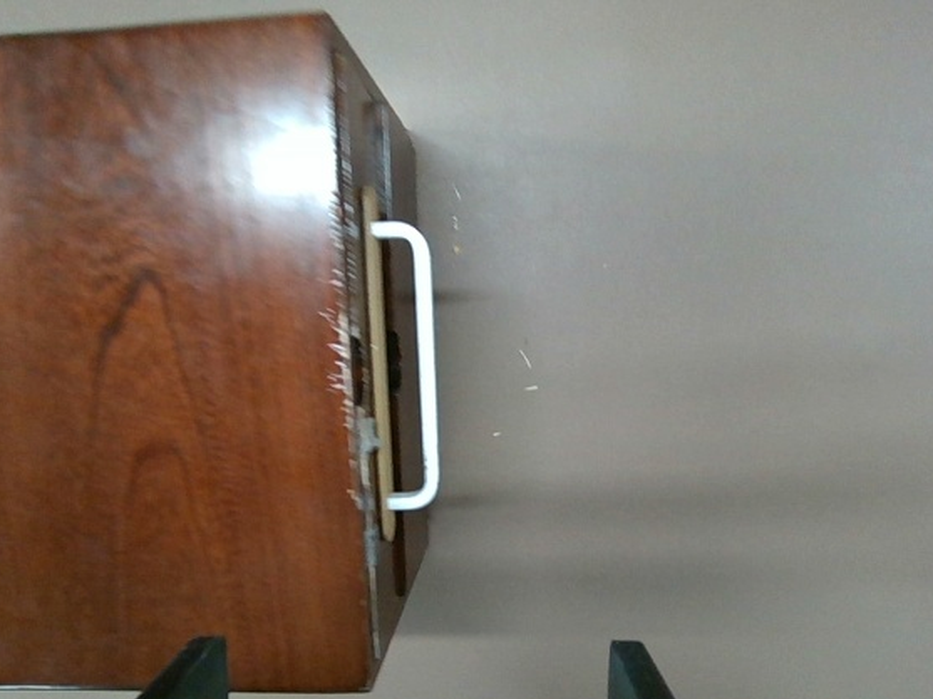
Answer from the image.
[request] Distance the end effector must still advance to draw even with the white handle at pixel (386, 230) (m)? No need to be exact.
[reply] Roughly 0.21 metres.
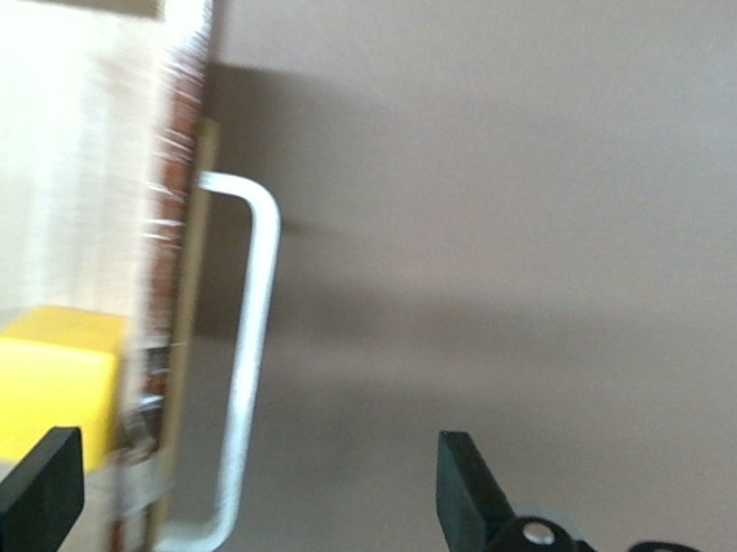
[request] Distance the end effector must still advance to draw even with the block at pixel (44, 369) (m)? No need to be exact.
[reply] Roughly 0.06 metres.
